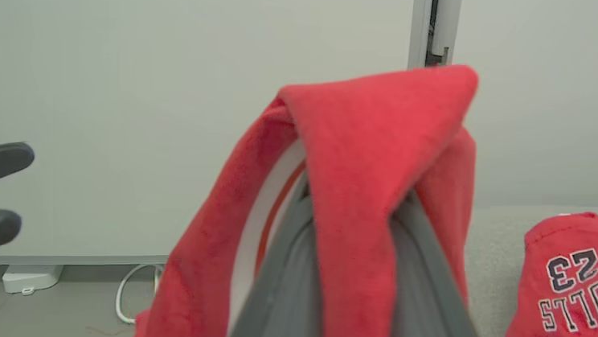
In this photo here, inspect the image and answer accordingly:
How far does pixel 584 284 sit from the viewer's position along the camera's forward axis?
0.24 metres

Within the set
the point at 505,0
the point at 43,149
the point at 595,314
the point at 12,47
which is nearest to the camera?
the point at 595,314

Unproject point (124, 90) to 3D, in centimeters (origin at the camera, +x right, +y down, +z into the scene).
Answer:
(-28.8, -13.1, 68.6)

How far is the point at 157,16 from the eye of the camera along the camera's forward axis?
62.8 cm

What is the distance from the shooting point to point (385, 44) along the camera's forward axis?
0.63 m

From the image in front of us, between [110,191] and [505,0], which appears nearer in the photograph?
[505,0]

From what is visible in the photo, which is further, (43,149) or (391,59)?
(43,149)

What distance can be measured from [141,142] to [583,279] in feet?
2.23

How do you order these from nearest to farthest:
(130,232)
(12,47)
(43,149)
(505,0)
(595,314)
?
(595,314) < (505,0) < (12,47) < (43,149) < (130,232)

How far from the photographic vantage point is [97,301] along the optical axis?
0.85 metres

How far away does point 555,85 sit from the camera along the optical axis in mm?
649

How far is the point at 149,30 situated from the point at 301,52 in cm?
23.8

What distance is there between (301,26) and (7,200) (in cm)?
61.8

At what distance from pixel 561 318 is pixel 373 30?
0.51m

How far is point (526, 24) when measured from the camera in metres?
0.60

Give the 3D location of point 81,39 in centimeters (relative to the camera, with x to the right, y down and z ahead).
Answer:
(-34.2, -20.4, 64.9)

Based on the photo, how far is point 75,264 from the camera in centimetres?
85.7

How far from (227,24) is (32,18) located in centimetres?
29.6

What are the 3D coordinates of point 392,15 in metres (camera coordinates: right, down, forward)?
(0.151, -0.250, 0.611)

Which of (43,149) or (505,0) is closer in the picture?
(505,0)

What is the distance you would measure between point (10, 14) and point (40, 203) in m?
0.34

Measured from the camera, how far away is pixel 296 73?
2.169 feet

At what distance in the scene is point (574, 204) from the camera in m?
0.77
